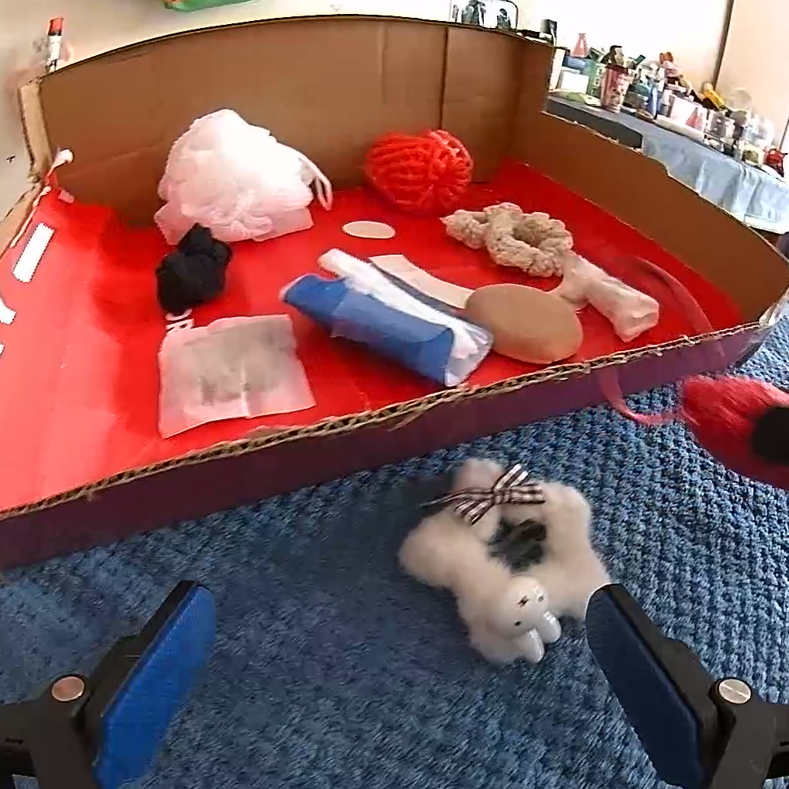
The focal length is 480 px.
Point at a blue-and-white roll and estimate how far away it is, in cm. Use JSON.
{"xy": [387, 324], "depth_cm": 16.9}
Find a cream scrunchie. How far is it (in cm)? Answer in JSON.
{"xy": [511, 230], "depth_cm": 24.2}
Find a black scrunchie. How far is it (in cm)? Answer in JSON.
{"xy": [193, 266], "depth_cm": 19.5}
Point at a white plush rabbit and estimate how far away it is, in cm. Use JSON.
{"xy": [503, 571], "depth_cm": 12.5}
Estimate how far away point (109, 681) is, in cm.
6.6
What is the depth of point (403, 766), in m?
0.10
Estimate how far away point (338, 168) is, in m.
0.30
